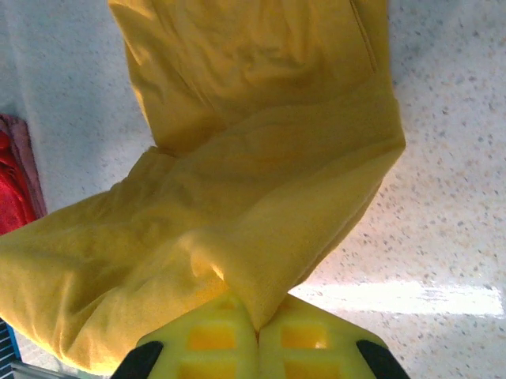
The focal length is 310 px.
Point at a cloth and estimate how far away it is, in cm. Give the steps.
Location: (13, 125)
Edges: (8, 115), (44, 203)
Apparent span = √((44 − 8)² + (203 − 115)²) = 95 px
Actual span ≈ 13.9 cm
Depth = focal length × actual span / apparent span = 310 × 13.9 / 95 = 45.4 cm
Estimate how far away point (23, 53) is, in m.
0.429
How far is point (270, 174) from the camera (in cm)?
22.9
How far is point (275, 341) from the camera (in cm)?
6.4
